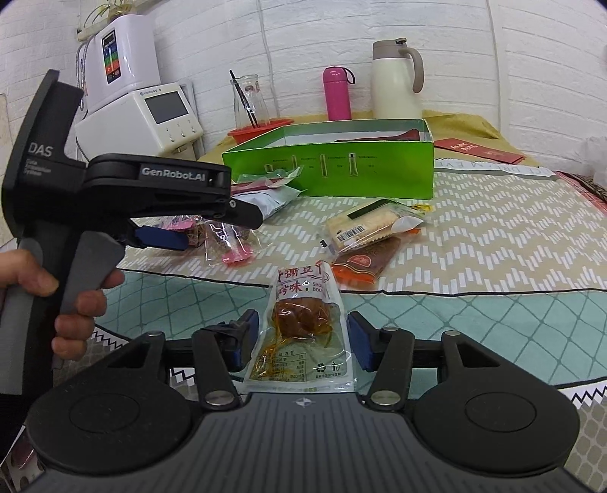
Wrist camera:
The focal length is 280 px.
1. From where this photo was taken, how far away is point [388, 84]? Measure in millimetres. Just the number.
575
2. worktop visible? Yes or no?
yes
3. Tell me the distance from the camera to point [304, 352]. Measure in millimetres. Just the number.
131
4. Looking at this photo, would you say point [351, 107] is nearer to the camera than the open green cardboard box seen at [334, 173]? Yes or no?
no
